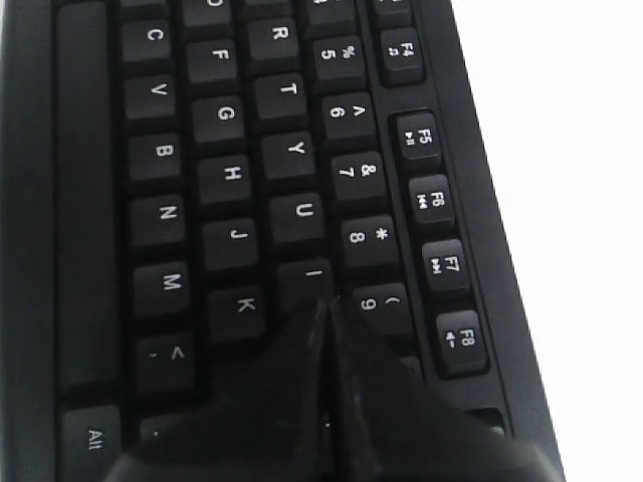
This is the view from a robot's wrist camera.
What's the range from the camera to the keyboard at pixel (222, 181) in centimeters? -> ~14.0 cm
depth from camera for the surface at (356, 32)
Measure in centimeters. -> ~15.5 cm
How far into the scene is the surface at (266, 398), counting from the camera in centimeters? -> ~7.2 cm
What is the distance between the camera and the surface at (298, 320) in centimeters? -> ~10.1 cm
